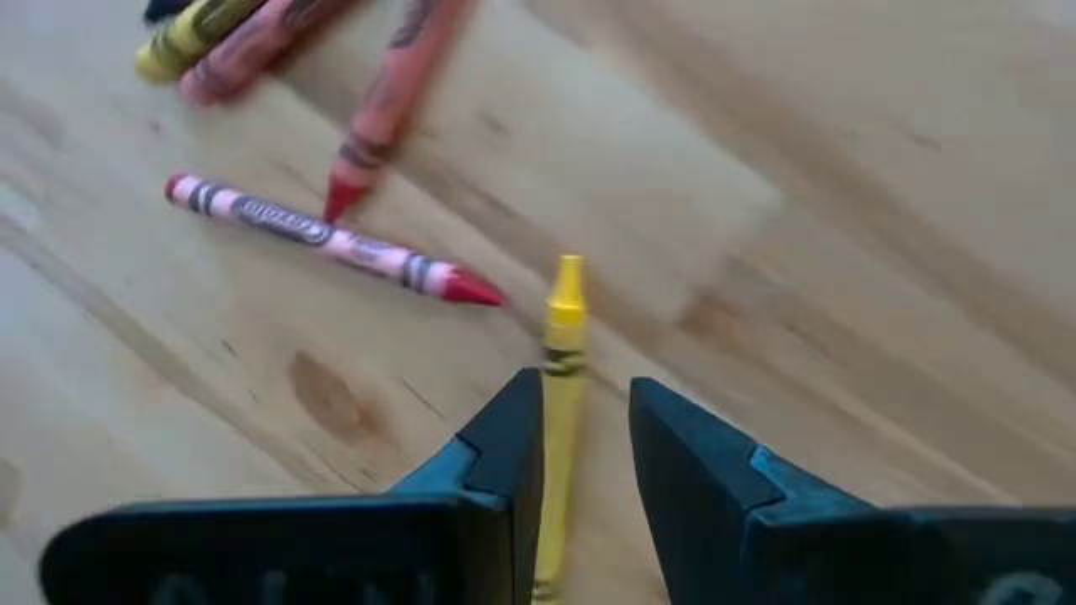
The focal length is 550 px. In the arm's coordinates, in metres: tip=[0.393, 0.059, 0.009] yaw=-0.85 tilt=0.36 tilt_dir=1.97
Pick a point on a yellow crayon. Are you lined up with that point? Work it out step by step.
Yellow crayon: at (565, 326)
Going straight down, the gripper lands at: (617, 369)
Offset right in the image ≈ -0.011 m
Offset up in the image ≈ 0.010 m
Image right, in the arm's axes = (cos(yaw), sin(yaw)) = (cos(-0.85), sin(-0.85)) = (0.660, -0.751)
Image up, in the arm's axes = (-sin(yaw), cos(yaw)) = (0.751, 0.660)
Move = offset right × image right + offset up × image up = -0.011 × (0.660, -0.751) + 0.010 × (0.751, 0.660) = (0.000, 0.015) m
New position = tip + move = (0.393, 0.059) + (0.000, 0.015) = (0.393, 0.074) m
Length of the move = √(0.000² + 0.015²) = 0.015 m
Lined up (within 0.02 m)? 0.015 < 0.02, so yes
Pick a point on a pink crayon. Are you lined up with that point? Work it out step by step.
Pink crayon: at (424, 274)
Going straight down, the gripper lands at: (617, 369)
Offset right in the image ≈ -0.045 m
Offset up in the image ≈ 0.021 m
Image right, in the arm's axes = (cos(yaw), sin(yaw)) = (cos(-0.85), sin(-0.85)) = (0.660, -0.751)
Image up, in the arm's axes = (-sin(yaw), cos(yaw)) = (0.751, 0.660)
Move = offset right × image right + offset up × image up = -0.045 × (0.660, -0.751) + 0.021 × (0.751, 0.660) = (-0.014, 0.048) m
New position = tip + move = (0.393, 0.059) + (-0.014, 0.048) = (0.379, 0.107) m
Length of the move = √((-0.014)² + 0.048²) = 0.050 m
Lined up (within 0.02 m)? 0.050 ≥ 0.02, so no
